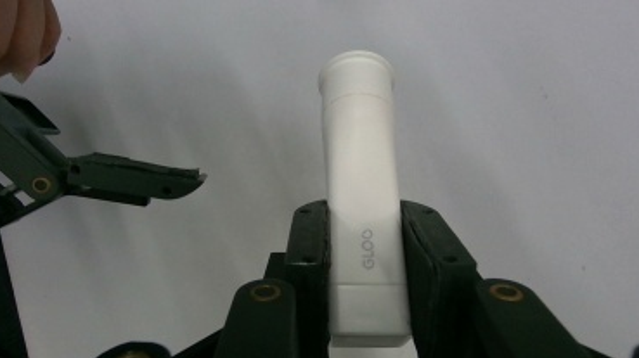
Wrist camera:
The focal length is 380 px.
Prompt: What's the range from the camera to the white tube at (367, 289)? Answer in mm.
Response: 78 millimetres

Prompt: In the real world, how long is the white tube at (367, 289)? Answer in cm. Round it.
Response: 7 centimetres

